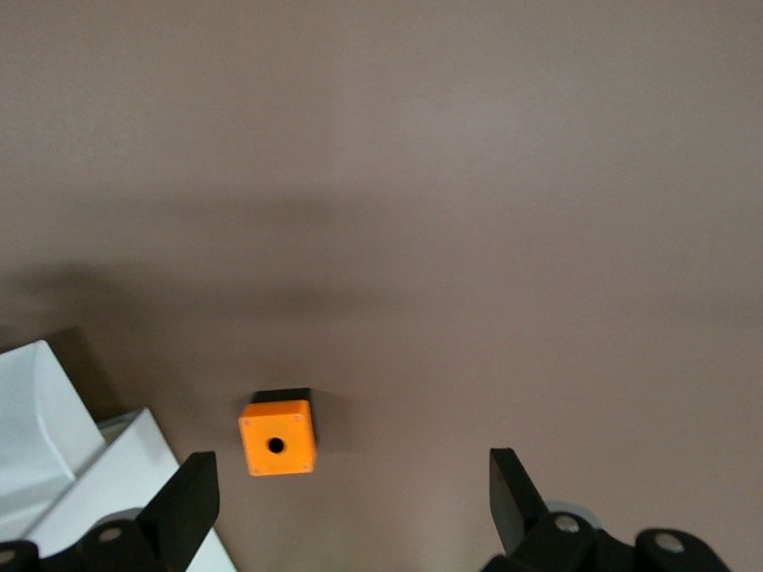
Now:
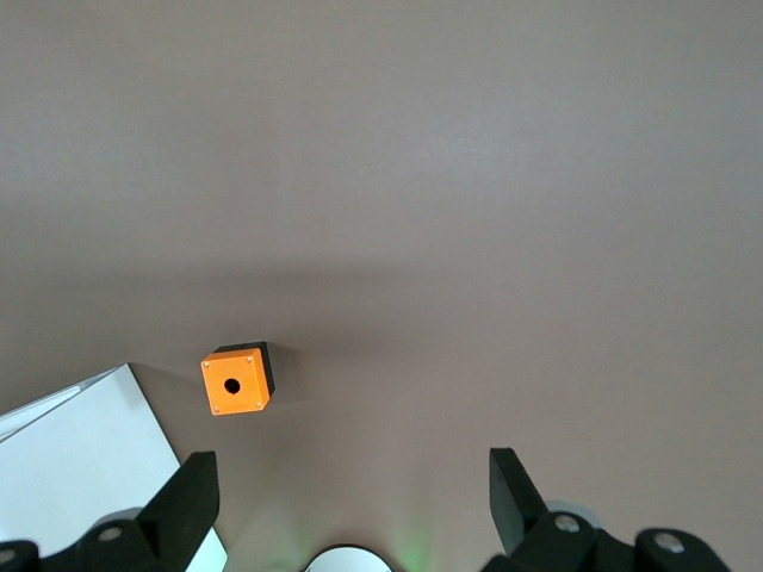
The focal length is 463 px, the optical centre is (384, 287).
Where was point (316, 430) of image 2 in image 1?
[362, 483]
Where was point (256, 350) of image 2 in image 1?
[303, 404]
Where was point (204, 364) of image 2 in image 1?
[243, 420]
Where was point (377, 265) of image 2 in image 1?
[445, 307]
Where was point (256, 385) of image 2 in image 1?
[305, 445]
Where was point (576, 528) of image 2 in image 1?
on the gripper
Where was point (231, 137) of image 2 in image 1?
[280, 151]
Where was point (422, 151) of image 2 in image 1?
[510, 179]
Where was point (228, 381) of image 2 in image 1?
[272, 441]
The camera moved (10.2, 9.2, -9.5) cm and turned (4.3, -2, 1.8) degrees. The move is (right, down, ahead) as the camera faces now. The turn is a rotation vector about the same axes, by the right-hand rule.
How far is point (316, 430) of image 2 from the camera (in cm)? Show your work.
In image 1: (362, 483)
Lens distortion: small
Without the rotation = (362, 483) rotated by (-4.3, 2, -1.8) degrees = (385, 526)
Disparity in y = 526 - 430 = 96 px
Pixels from centre = 526 - 287 = 239 px
Depth = (focal length * move down - pixels from centre * move ahead) / disparity = (463 * 9.2 - 239 * (-9.5)) / 96 = (4259.6 - (-2270.5)) / 96 = 6530.1 / 96 = 68.0 cm
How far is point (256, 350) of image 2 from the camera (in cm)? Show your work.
In image 1: (303, 404)
Lens distortion: small
Without the rotation = (303, 404) rotated by (-4.3, 2, -1.8) degrees = (322, 443)
Disparity in y = 443 - 350 = 93 px
Pixels from centre = 443 - 287 = 156 px
Depth = (focal length * move down - pixels from centre * move ahead) / disparity = (463 * 9.2 - 156 * (-9.5)) / 93 = (4259.6 - (-1482)) / 93 = 5741.6 / 93 = 61.7 cm
